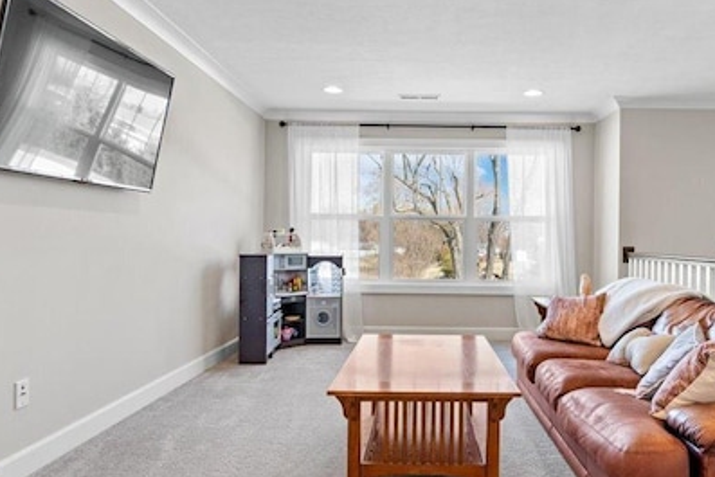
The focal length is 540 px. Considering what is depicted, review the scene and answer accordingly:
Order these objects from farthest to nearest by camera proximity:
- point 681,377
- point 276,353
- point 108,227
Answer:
point 276,353
point 108,227
point 681,377

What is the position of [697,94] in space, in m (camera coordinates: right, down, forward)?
(3.09, -1.31, 4.45)

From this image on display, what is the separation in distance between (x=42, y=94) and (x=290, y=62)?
2.06m

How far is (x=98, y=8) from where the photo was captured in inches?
122

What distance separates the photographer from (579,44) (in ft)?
11.4

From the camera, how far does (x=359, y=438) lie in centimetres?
224

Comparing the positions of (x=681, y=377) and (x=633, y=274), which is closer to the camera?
(x=681, y=377)

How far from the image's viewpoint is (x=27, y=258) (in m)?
2.65

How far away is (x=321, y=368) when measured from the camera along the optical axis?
180 inches

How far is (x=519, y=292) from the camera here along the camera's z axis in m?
5.53

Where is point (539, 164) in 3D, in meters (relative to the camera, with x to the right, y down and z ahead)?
(1.96, -0.79, 5.51)

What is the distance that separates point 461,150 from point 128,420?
3984 millimetres

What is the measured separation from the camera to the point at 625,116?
4.78 m

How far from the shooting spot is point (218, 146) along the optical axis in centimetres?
475

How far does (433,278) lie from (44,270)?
12.6 feet

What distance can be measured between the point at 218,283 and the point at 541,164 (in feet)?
11.2

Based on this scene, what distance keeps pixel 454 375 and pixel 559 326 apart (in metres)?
1.45

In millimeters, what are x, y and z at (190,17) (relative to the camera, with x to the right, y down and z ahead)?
(-1000, -1364, 3465)

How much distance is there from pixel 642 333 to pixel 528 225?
2.75 m

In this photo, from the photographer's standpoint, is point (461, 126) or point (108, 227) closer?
point (108, 227)

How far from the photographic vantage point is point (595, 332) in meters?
3.42

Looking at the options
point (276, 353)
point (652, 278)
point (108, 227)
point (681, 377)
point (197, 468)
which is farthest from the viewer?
point (276, 353)

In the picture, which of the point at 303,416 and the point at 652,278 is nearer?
the point at 303,416
